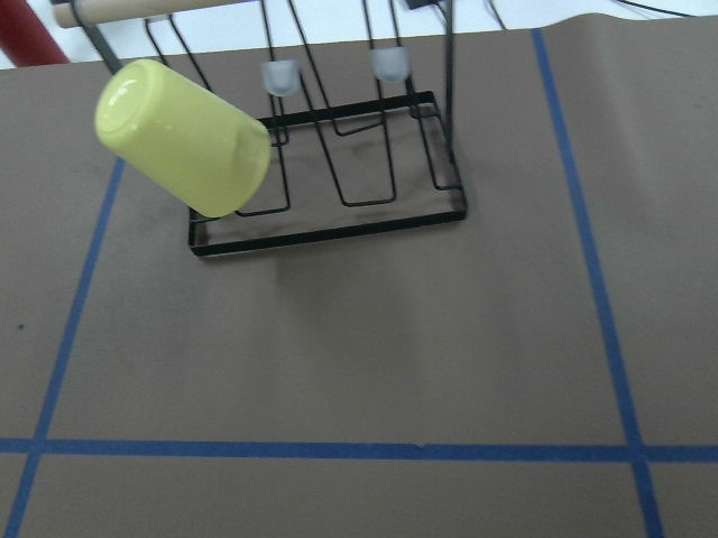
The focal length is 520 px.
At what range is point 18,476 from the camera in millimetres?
359

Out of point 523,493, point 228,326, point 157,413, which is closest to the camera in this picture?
point 523,493

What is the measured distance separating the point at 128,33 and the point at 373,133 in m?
0.500

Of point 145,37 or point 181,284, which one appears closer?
point 181,284

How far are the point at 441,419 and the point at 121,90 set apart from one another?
28.2 cm

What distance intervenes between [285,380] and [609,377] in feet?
0.726

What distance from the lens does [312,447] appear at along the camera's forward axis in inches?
13.66

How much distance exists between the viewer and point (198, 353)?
0.388 meters

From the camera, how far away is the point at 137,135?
0.930 feet

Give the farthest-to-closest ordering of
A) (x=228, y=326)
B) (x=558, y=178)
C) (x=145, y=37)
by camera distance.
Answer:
(x=145, y=37)
(x=558, y=178)
(x=228, y=326)

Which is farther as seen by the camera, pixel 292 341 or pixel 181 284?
pixel 181 284

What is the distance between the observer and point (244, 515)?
0.332 metres

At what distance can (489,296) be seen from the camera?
15.14 inches

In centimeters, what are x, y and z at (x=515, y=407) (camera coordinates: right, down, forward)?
(10.4, 9.0, 34.5)

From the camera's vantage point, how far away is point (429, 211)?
422 millimetres

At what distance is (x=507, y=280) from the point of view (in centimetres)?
38.9

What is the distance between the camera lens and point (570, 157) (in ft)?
1.430

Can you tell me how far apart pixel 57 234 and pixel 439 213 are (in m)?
0.331

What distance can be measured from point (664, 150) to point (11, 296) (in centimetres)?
55.4

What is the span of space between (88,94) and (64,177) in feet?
0.360

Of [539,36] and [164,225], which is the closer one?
[164,225]

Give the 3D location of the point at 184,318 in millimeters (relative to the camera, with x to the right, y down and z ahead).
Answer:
(-135, 37, 403)

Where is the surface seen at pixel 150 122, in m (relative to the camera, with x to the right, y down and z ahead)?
(-0.113, -0.081, 0.283)
